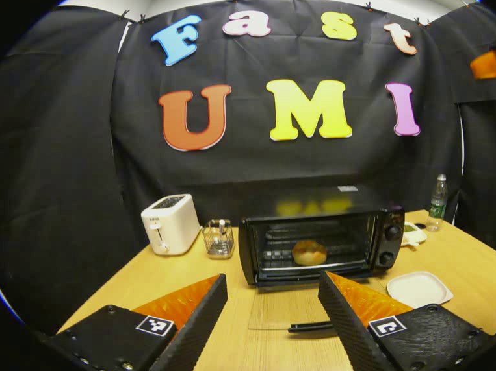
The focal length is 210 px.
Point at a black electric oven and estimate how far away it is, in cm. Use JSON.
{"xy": [339, 218], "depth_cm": 35.7}
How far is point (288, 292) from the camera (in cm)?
38.6
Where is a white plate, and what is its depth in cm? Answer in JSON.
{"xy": [417, 288], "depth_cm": 31.5}
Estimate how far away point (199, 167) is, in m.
0.75
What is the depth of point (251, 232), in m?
0.37
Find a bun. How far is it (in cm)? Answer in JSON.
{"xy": [309, 251], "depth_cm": 40.0}
